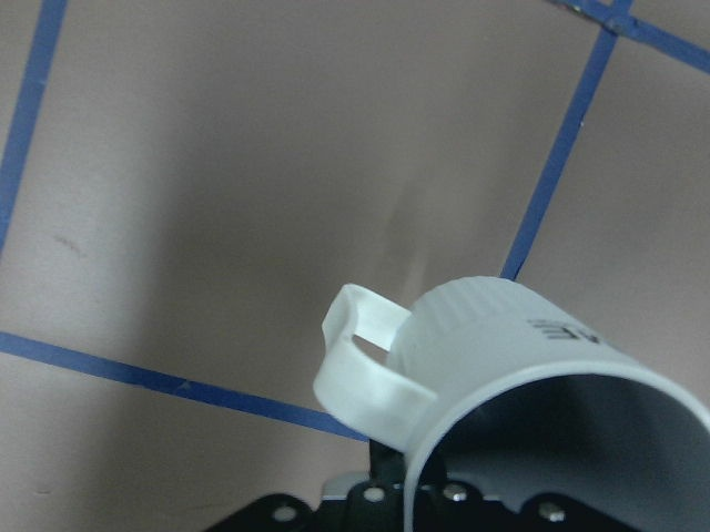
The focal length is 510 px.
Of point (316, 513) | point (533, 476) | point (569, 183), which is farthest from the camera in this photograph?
point (569, 183)

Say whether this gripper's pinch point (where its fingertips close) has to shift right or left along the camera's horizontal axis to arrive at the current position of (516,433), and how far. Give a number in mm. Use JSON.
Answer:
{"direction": "right", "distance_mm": 55}

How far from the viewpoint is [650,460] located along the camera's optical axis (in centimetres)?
17.3

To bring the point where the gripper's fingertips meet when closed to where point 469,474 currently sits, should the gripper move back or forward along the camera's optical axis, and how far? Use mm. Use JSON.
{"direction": "forward", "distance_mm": 41}

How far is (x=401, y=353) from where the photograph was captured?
18.8 cm

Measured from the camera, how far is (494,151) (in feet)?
0.806

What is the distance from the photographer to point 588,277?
26.5cm

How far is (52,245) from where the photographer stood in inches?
9.06

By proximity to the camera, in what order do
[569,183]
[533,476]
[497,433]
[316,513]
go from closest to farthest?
[316,513], [533,476], [497,433], [569,183]

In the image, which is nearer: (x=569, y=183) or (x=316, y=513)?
(x=316, y=513)

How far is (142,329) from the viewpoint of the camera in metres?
0.242

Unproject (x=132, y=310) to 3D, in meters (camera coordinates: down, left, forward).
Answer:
(0.020, 0.105, 0.240)

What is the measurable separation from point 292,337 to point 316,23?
144 millimetres

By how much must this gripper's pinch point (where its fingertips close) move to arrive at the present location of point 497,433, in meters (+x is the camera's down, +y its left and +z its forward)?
(0.014, -0.048, 0.061)

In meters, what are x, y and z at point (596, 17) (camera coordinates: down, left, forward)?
(-0.117, -0.111, 0.239)

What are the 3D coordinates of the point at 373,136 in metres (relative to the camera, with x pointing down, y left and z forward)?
(-0.061, -0.007, 0.238)

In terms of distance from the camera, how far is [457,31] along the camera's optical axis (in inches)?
9.18

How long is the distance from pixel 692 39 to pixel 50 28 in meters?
0.292

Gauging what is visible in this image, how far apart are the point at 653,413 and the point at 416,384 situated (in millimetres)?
90

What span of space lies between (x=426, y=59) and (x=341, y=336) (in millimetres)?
142

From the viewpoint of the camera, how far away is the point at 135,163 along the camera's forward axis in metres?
0.228

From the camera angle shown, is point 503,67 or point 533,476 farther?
point 503,67

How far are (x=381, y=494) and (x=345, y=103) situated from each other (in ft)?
0.569

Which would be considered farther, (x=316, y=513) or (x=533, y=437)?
(x=533, y=437)

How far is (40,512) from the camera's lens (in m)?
0.254

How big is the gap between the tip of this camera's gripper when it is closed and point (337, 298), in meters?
0.073

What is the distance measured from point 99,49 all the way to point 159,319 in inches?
4.76
